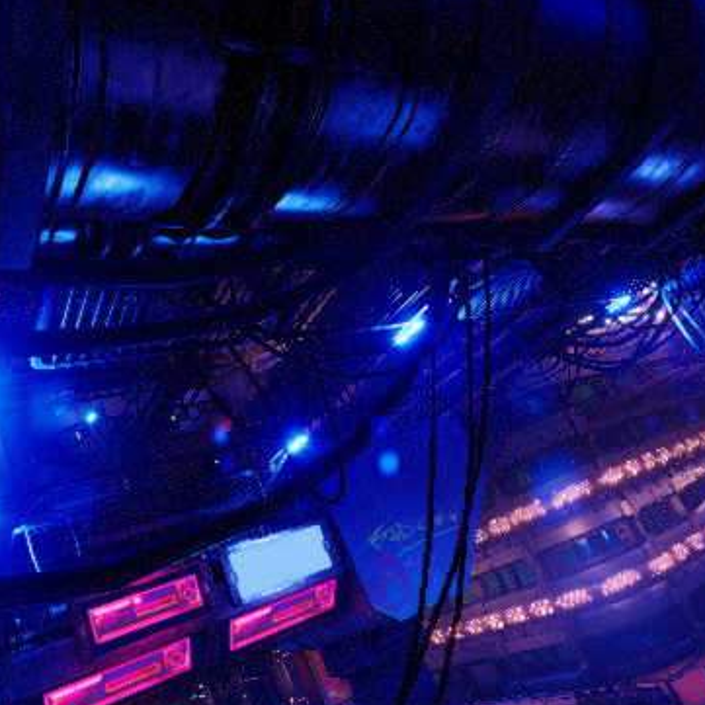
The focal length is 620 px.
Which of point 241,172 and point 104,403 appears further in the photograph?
point 104,403

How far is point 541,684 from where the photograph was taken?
3284 cm

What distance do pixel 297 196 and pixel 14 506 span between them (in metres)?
50.4

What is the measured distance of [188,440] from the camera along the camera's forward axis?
5144 centimetres

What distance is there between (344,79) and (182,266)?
1348 mm

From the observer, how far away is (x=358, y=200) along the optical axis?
11.3 ft

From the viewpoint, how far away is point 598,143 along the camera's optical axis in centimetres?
413

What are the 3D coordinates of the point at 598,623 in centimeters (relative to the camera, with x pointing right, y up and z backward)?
(1206, -1352, -3046)

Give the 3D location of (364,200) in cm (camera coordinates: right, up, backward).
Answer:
(4, 77, -347)

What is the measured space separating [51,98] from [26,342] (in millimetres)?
1141

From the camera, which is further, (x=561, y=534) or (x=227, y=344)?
(x=561, y=534)

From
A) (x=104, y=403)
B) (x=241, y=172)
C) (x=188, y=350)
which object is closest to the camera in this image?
(x=241, y=172)

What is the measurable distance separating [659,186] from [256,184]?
3387 mm

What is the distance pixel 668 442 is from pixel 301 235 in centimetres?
3916

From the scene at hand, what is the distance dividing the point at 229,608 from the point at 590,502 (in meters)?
22.4

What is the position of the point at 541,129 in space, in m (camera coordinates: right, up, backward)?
(1.00, 1.16, -3.73)

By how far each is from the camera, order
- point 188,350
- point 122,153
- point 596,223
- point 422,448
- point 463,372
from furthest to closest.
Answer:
point 463,372 → point 422,448 → point 188,350 → point 596,223 → point 122,153

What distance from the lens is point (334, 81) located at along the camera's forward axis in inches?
109

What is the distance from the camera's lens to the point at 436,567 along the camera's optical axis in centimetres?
2020

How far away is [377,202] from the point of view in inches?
140

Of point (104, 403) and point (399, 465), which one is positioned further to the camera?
point (104, 403)

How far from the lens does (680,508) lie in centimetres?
3584

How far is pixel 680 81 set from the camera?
3896 mm
